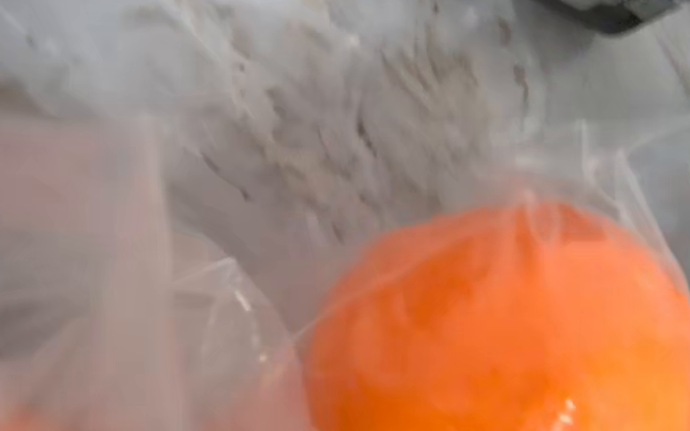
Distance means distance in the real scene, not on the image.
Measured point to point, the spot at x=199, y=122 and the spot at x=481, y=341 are 0.071 metres apart.
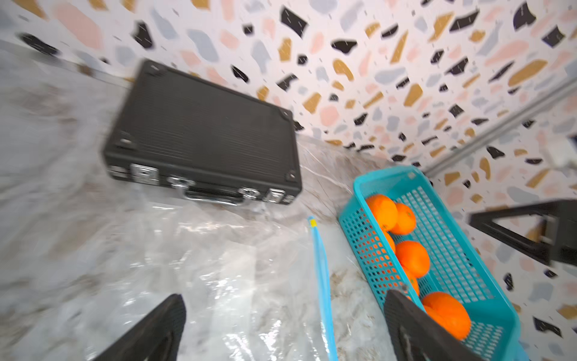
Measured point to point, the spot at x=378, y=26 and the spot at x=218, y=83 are 0.320 metres apart.
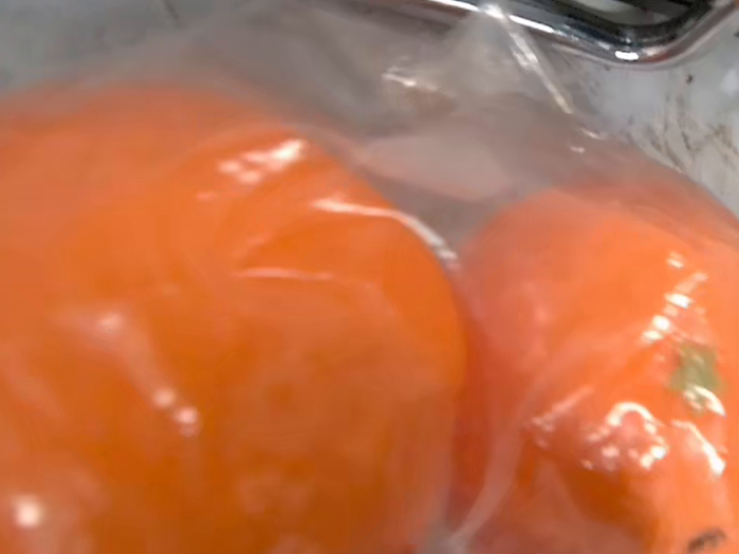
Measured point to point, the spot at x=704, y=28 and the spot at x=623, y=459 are 0.094 metres apart.
